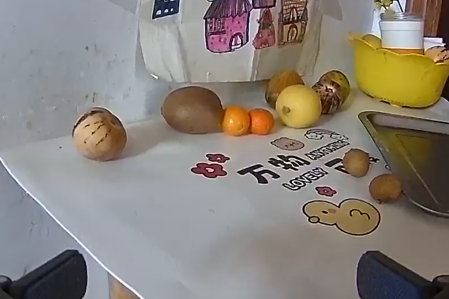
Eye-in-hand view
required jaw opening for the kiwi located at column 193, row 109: 6.7 cm
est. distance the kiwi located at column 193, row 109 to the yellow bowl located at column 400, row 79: 39.5 cm
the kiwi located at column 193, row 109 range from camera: 44.7 cm
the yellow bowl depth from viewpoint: 65.6 cm
